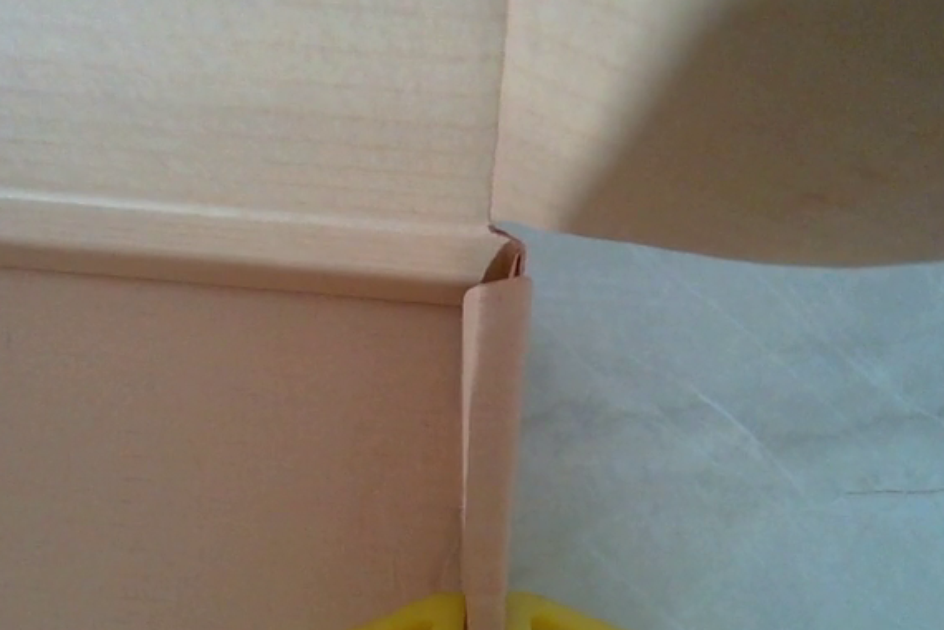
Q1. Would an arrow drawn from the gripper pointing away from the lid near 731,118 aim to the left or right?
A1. left

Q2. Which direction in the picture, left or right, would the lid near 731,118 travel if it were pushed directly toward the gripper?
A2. left

